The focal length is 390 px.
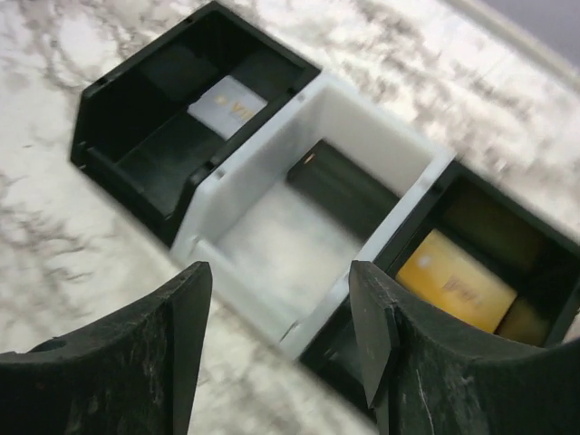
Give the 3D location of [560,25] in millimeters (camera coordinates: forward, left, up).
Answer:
(426, -301, 213)

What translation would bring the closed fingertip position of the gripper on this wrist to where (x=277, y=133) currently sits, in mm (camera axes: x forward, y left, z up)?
(138, 6, 80)

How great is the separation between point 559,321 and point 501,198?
8.9 cm

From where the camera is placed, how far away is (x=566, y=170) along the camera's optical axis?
37.6 cm

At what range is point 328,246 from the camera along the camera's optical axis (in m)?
0.331

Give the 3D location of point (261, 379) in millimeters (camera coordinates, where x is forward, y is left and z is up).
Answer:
(289, 21, -120)

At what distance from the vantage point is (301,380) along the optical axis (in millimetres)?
290

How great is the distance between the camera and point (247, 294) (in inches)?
10.70

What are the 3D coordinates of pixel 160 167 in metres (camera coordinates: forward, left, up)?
(0.354, 0.115, 0.045)

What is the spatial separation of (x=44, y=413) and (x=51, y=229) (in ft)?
1.059

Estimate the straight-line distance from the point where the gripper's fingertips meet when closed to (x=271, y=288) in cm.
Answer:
17.0

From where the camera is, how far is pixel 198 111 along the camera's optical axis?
378mm

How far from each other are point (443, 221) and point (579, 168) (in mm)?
173

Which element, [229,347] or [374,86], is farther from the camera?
[374,86]

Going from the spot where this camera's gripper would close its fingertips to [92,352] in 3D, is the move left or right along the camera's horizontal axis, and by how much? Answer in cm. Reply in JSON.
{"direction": "left", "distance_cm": 3.0}

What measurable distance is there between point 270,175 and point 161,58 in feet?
0.424

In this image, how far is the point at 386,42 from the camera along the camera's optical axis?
1.434ft

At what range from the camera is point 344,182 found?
344 millimetres

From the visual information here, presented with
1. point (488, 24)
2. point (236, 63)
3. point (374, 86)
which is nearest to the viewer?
point (236, 63)

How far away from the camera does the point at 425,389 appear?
2.67 inches

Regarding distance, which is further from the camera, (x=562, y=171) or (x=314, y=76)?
(x=562, y=171)

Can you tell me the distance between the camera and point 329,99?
31.3 cm

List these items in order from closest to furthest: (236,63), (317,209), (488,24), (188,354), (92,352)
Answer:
1. (92,352)
2. (188,354)
3. (317,209)
4. (236,63)
5. (488,24)

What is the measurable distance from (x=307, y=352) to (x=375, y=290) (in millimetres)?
165

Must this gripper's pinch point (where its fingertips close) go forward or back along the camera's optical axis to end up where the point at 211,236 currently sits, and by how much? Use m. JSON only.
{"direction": "forward", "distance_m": 0.155}

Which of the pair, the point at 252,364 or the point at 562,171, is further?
the point at 562,171

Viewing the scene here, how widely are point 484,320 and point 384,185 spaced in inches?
5.33
